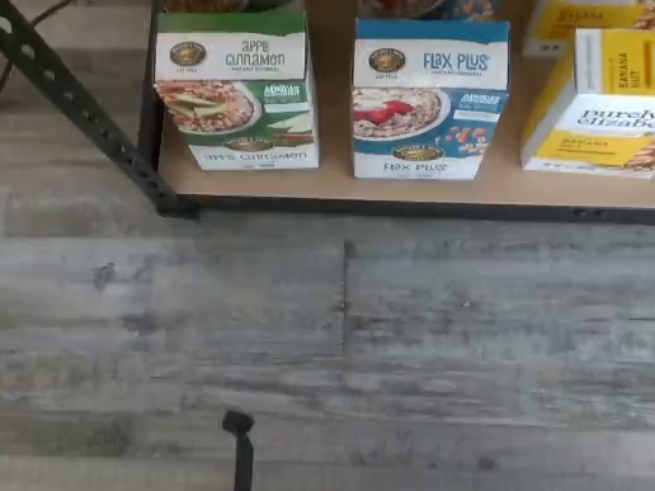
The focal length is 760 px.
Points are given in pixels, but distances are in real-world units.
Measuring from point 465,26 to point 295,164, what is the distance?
237 millimetres

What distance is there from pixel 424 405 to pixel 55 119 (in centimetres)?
54.7

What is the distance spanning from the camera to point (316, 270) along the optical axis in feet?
2.84

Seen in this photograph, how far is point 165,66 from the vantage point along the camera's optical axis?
0.62 m

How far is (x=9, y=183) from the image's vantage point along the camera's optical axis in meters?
0.91

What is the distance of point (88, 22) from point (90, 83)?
7.9 cm

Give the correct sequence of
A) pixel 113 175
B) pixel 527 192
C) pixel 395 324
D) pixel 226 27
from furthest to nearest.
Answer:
pixel 113 175 → pixel 395 324 → pixel 527 192 → pixel 226 27

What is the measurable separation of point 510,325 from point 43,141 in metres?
0.58

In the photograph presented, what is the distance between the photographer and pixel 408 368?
0.84 m

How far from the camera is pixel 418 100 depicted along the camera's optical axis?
2.068 feet

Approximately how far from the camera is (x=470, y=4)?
711mm

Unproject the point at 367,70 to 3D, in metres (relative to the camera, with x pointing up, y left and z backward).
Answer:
(0.140, -0.032, -0.615)

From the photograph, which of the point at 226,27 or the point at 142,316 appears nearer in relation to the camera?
the point at 226,27

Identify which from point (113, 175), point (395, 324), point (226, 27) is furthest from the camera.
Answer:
point (113, 175)

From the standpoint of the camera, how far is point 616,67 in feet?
2.01

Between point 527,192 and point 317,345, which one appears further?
point 317,345

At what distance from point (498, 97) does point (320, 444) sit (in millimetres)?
423

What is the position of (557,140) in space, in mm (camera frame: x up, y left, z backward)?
(96, -211, -707)

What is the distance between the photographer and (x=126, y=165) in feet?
2.33

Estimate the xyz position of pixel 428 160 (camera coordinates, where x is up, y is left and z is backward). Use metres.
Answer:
(0.082, -0.098, -0.741)

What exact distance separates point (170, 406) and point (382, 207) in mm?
322

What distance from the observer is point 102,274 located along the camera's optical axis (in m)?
0.88

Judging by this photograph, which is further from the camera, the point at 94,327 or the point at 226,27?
the point at 94,327
